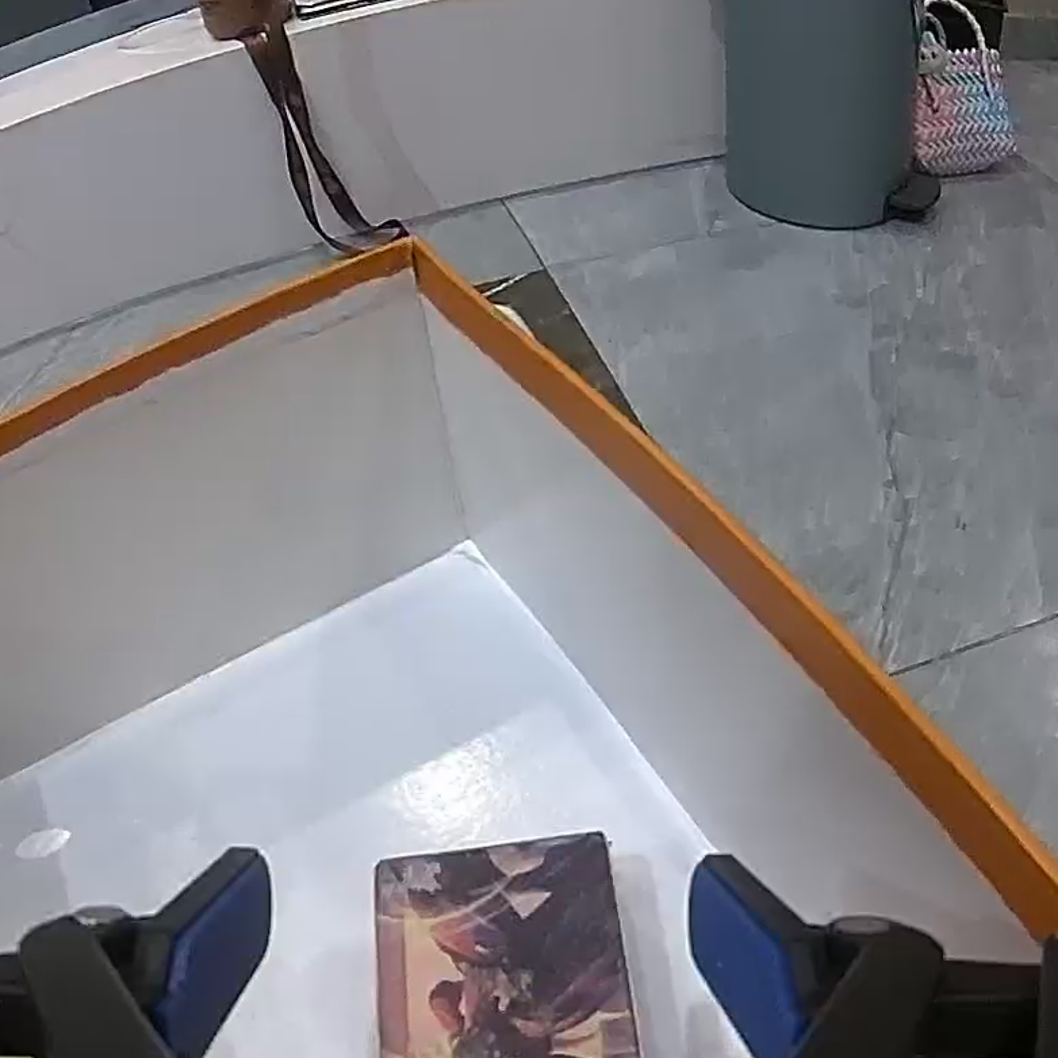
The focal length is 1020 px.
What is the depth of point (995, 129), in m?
1.120
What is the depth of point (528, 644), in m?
0.292
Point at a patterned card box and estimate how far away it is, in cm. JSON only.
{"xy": [510, 988], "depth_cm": 20.9}
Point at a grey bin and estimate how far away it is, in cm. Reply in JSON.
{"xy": [825, 61], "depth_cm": 95.2}
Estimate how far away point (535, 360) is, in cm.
20.2
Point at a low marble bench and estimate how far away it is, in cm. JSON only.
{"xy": [95, 169], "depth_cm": 105.8}
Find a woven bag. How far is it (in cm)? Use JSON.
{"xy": [961, 102], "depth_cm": 109.5}
